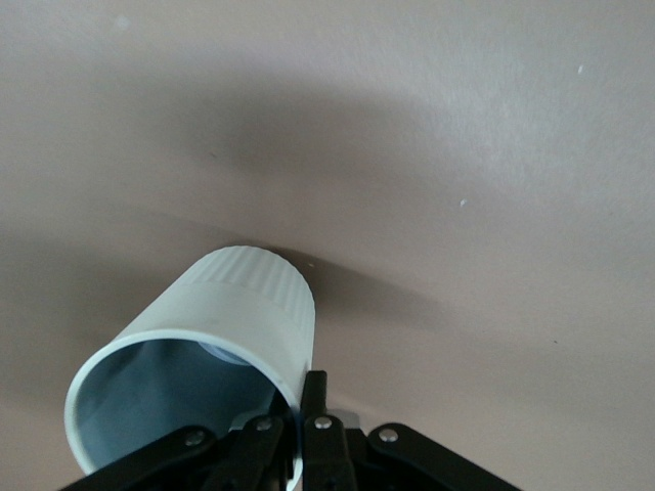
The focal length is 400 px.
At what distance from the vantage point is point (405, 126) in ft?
0.63

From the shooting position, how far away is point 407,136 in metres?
0.19

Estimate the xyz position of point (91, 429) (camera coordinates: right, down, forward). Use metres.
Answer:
(-0.085, 0.065, 0.140)

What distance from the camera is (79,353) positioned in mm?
261

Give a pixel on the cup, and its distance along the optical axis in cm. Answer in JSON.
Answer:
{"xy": [230, 308], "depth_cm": 14.5}

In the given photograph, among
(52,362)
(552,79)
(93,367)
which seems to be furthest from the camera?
(52,362)

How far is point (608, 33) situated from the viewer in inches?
6.63

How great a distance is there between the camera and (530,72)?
0.18 m

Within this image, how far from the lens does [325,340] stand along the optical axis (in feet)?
0.77

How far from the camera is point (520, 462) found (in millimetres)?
242

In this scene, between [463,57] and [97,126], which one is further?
[97,126]

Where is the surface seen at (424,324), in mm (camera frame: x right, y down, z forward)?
(53, 44, 222)

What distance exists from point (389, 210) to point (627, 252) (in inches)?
4.73

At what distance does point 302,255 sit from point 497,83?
0.418 ft

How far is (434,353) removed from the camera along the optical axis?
226 millimetres

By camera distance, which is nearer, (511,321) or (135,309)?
(511,321)

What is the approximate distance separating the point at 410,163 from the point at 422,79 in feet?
0.13

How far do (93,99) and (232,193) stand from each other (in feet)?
0.29
